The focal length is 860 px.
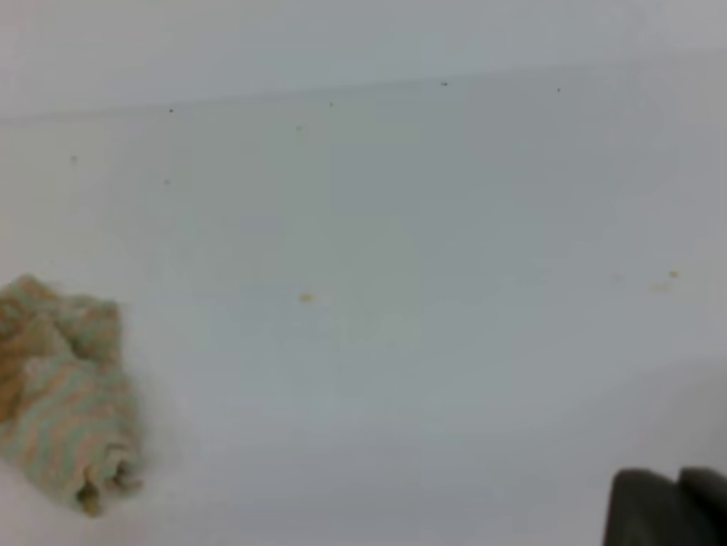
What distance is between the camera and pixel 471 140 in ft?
1.200

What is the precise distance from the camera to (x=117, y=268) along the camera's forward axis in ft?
1.030

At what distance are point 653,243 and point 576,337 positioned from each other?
0.186ft

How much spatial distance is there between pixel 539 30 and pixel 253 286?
0.186 meters

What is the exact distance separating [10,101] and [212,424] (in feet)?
0.733

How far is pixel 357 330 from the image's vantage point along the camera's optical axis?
283mm

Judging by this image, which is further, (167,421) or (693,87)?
(693,87)

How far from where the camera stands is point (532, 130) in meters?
0.369

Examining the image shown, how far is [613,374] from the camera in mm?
265

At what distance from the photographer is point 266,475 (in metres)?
0.241

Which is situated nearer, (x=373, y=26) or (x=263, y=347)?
(x=263, y=347)

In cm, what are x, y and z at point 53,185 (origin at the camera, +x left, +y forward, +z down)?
(12.9, 35.8, -3.7)

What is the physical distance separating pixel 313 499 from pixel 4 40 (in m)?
0.266

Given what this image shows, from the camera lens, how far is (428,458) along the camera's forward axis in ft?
0.797

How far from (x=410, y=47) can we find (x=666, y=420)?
21.2 cm

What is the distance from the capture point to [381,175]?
0.350 m

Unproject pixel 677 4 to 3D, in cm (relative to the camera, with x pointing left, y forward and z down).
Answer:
(-13.6, 39.3, -11.6)

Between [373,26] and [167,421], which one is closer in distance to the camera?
[167,421]

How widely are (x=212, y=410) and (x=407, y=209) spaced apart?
0.381ft

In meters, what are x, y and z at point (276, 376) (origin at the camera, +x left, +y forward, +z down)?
(0.027, 0.269, 0.032)

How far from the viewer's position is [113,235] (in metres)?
0.329
